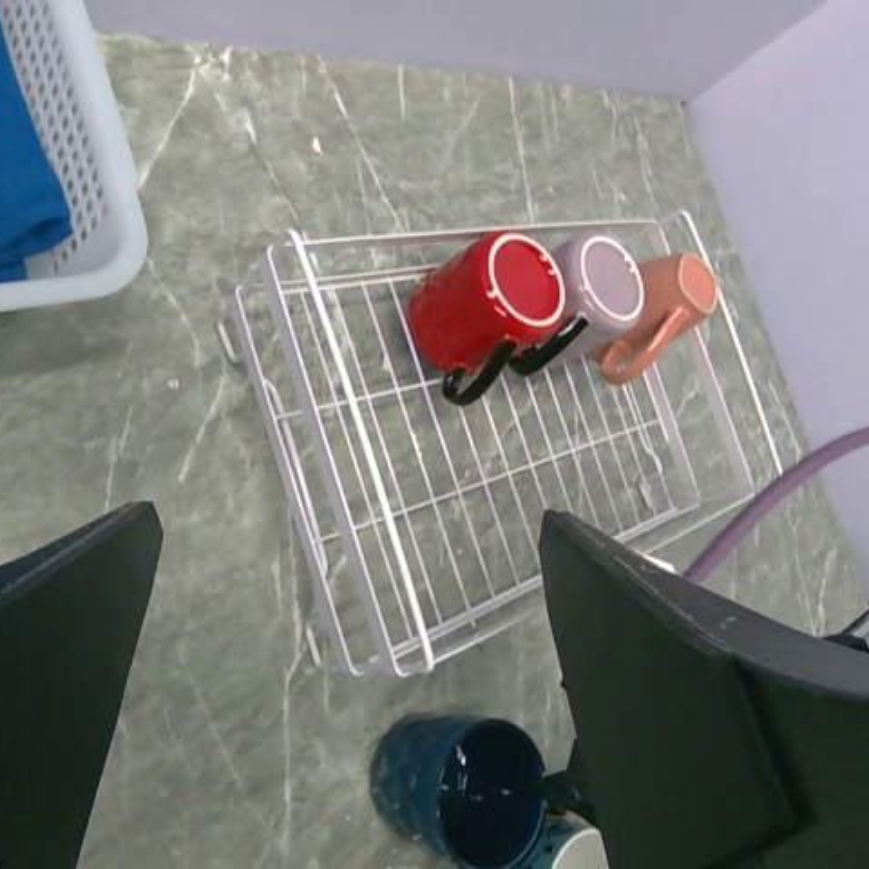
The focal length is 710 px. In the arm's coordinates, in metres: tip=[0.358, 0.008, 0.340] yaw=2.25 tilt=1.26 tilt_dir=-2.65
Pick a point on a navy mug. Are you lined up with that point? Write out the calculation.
Navy mug: pixel (489, 797)
Going straight down, the gripper lands at: (94, 621)
Gap right in the image ~ 0.263 m
Gap up in the image ~ -0.106 m
Image right, in the arm's axes = (cos(yaw), sin(yaw)) = (cos(2.25), sin(2.25)) = (-0.628, 0.778)
Image up, in the arm's axes = (-sin(yaw), cos(yaw)) = (-0.778, -0.628)
Move = gap right * image right + gap up * image up = 0.263 * (-0.628, 0.778) + (-0.106) * (-0.778, -0.628) = (-0.083, 0.271) m
Target = tip + move = (0.358, 0.008) + (-0.083, 0.271) = (0.275, 0.279) m
Distance to move = sqrt((-0.083)**2 + 0.271**2) = 0.283 m
Lined up (within 0.02 m)? 0.283 >= 0.02, so no
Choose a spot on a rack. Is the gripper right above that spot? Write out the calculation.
Rack: pixel (420, 496)
Going straight down, the gripper lands at: (94, 621)
Gap right in the image ~ 0.232 m
Gap up in the image ~ 0.108 m
Image right, in the arm's axes = (cos(yaw), sin(yaw)) = (cos(2.25), sin(2.25)) = (-0.628, 0.778)
Image up, in the arm's axes = (-sin(yaw), cos(yaw)) = (-0.778, -0.628)
Move = gap right * image right + gap up * image up = 0.232 * (-0.628, 0.778) + 0.108 * (-0.778, -0.628) = (-0.230, 0.113) m
Target = tip + move = (0.358, 0.008) + (-0.230, 0.113) = (0.128, 0.121) m
Distance to move = sqrt((-0.230)**2 + 0.113**2) = 0.256 m
Lined up (within 0.02 m)? 0.256 >= 0.02, so no
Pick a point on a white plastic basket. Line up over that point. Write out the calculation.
White plastic basket: pixel (49, 35)
Going straight down, the gripper lands at: (94, 621)
Gap right in the image ~ -0.084 m
Gap up in the image ~ 0.313 m
Image right, in the arm's axes = (cos(yaw), sin(yaw)) = (cos(2.25), sin(2.25)) = (-0.628, 0.778)
Image up, in the arm's axes = (-sin(yaw), cos(yaw)) = (-0.778, -0.628)
Move = gap right * image right + gap up * image up = -0.084 * (-0.628, 0.778) + 0.313 * (-0.778, -0.628) = (-0.191, -0.262) m
Target = tip + move = (0.358, 0.008) + (-0.191, -0.262) = (0.167, -0.254) m
Distance to move = sqrt((-0.191)**2 + (-0.262)**2) = 0.324 m
Already lined up (within 0.02 m)? 0.324 >= 0.02, so no
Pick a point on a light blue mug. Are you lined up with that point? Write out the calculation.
Light blue mug: pixel (569, 842)
Going straight down, the gripper lands at: (94, 621)
Gap right in the image ~ 0.277 m
Gap up in the image ~ -0.125 m
Image right, in the arm's axes = (cos(yaw), sin(yaw)) = (cos(2.25), sin(2.25)) = (-0.628, 0.778)
Image up, in the arm's axes = (-sin(yaw), cos(yaw)) = (-0.778, -0.628)
Move = gap right * image right + gap up * image up = 0.277 * (-0.628, 0.778) + (-0.125) * (-0.778, -0.628) = (-0.077, 0.294) m
Target = tip + move = (0.358, 0.008) + (-0.077, 0.294) = (0.281, 0.302) m
Distance to move = sqrt((-0.077)**2 + 0.294**2) = 0.304 m
Lined up (within 0.02 m)? 0.304 >= 0.02, so no
